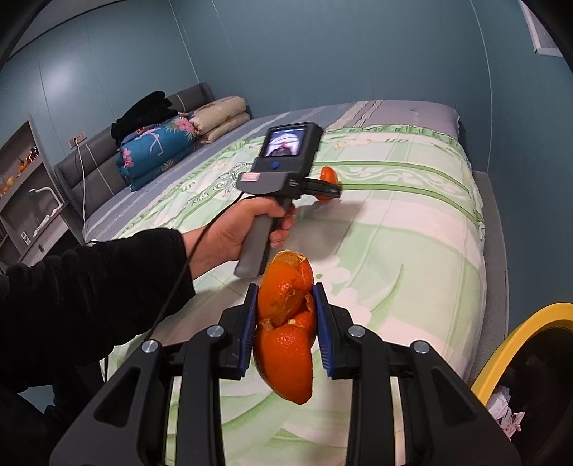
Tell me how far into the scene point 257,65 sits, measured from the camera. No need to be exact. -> 152cm
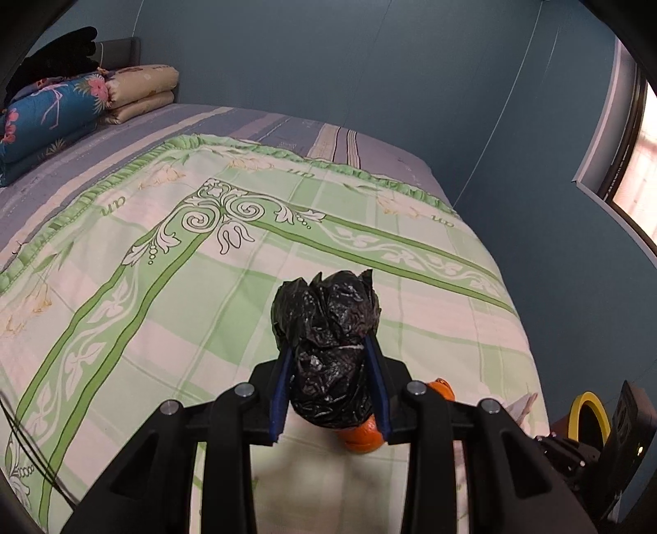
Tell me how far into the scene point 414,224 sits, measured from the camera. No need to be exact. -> 49cm
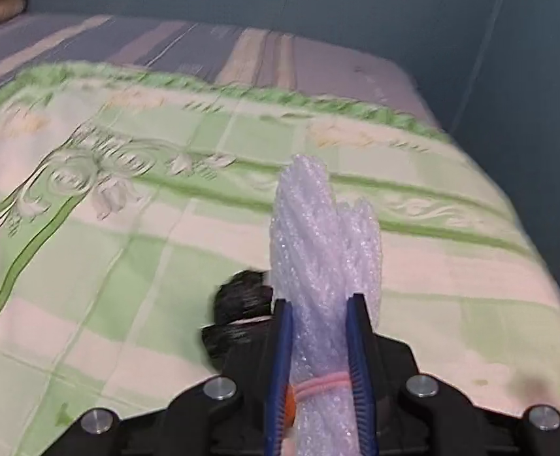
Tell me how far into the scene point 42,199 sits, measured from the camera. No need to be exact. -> 41cm
